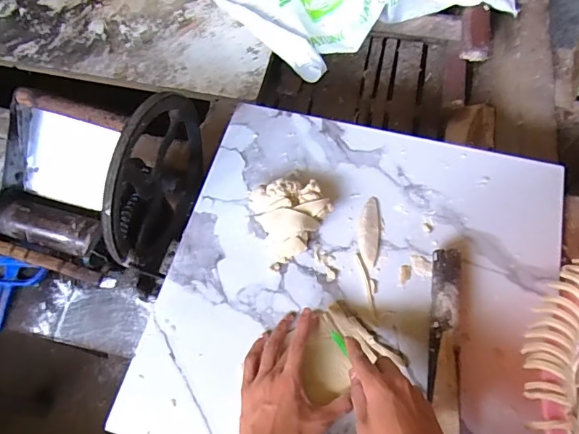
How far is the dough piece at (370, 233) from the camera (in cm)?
62.0
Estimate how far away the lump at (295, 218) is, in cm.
61.5
